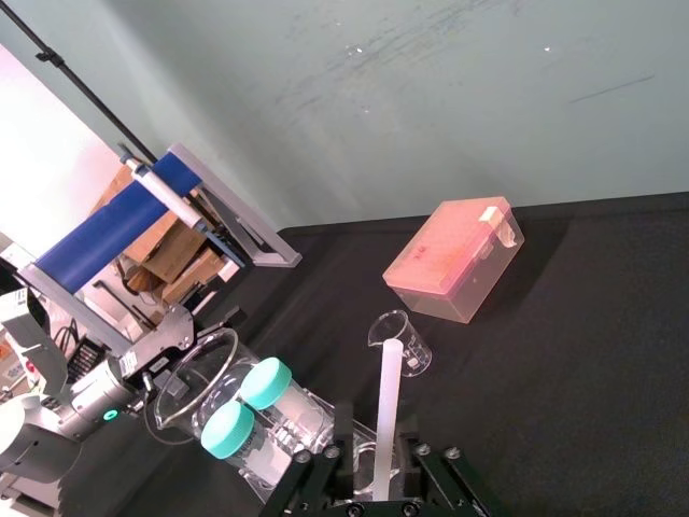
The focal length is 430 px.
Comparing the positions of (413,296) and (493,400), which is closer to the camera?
(493,400)

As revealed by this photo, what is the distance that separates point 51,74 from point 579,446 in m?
2.725

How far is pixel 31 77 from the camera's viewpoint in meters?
2.283

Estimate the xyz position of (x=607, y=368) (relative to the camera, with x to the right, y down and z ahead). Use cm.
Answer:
(16.9, 6.8, 27.4)

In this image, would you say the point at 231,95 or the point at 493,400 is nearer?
the point at 493,400

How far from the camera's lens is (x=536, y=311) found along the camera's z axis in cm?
34.5

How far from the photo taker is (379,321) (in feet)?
1.259

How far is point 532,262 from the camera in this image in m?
0.391

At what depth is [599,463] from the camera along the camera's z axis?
0.781 feet

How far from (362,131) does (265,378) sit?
0.805m

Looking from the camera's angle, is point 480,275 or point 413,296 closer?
point 480,275

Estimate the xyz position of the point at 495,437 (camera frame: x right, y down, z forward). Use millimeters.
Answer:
(100, 118, 287)

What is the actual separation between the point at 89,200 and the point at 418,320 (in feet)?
8.533

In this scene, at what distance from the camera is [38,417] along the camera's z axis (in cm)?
44.5

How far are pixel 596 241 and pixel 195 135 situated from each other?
1.518m

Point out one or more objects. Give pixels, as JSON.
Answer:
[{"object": "rod", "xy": [384, 409]}]

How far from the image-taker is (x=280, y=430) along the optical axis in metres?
0.287

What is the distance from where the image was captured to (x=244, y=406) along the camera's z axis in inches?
11.47
